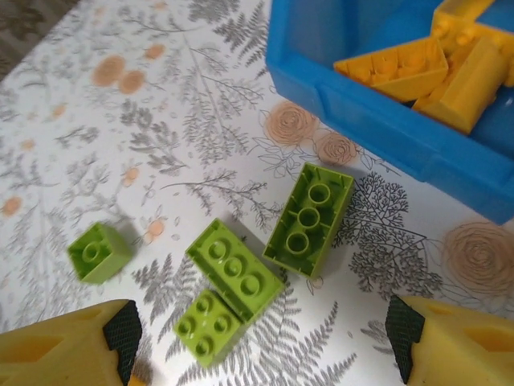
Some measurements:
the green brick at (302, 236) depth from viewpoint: 18.4 centimetres.
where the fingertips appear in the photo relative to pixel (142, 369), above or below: Above.
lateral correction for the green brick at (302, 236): Right.
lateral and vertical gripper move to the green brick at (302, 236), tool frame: Right: 2.5 centimetres, down: 2.9 centimetres.
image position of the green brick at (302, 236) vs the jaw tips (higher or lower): Higher.
